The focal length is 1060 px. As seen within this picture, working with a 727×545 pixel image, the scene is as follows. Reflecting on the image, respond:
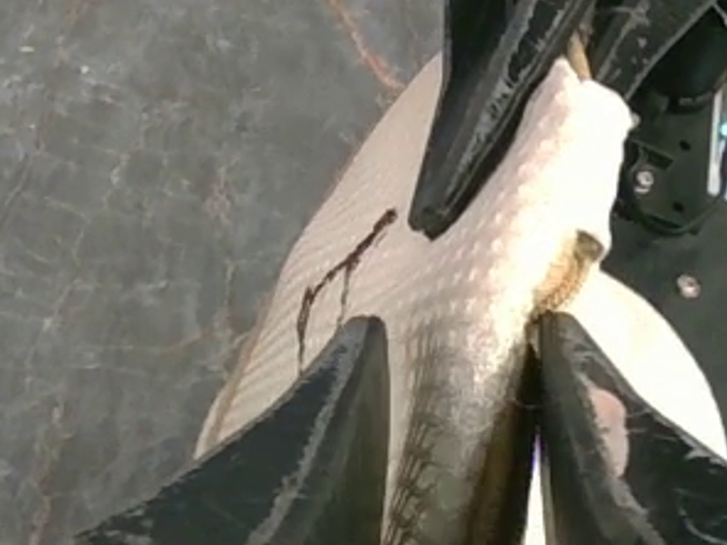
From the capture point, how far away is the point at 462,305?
5.58 inches

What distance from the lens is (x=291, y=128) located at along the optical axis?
0.465m

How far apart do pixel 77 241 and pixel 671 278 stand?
9.98 inches

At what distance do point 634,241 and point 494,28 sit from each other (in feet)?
1.047

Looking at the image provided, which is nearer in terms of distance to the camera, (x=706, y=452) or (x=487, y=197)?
(x=706, y=452)

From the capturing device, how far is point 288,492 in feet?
0.287

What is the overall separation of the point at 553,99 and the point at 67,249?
0.290 m

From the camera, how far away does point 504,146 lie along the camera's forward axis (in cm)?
16.2

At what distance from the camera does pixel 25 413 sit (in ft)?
1.228

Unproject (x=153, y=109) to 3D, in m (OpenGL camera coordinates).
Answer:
(-0.086, 0.069, -0.452)

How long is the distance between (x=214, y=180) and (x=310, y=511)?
1.202 ft

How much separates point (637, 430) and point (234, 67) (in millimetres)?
399

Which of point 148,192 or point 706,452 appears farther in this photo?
point 148,192

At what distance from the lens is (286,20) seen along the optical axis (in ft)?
1.627

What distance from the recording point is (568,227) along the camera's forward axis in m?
0.142

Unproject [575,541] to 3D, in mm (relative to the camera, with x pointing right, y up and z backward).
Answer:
(19, -24, -95)

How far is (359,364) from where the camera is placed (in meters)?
0.122

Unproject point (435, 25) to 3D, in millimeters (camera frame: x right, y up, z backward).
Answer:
(37, 122, -520)

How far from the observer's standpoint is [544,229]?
0.465 feet

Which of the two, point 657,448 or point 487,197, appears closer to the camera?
point 657,448

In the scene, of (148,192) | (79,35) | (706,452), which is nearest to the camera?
(706,452)

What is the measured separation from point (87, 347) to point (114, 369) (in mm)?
13

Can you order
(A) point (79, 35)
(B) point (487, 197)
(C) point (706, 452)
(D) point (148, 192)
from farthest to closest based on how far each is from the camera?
1. (A) point (79, 35)
2. (D) point (148, 192)
3. (B) point (487, 197)
4. (C) point (706, 452)
